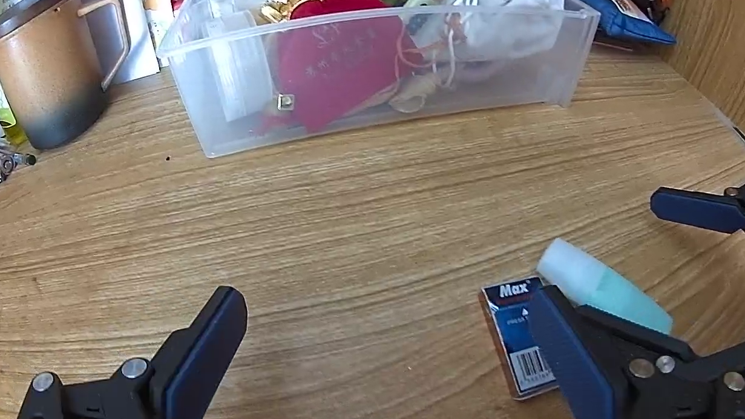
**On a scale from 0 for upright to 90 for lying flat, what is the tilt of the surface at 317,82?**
~5°

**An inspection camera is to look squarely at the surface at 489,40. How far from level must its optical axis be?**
~6°

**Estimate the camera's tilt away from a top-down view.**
~40°

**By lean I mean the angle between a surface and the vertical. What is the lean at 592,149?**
~90°

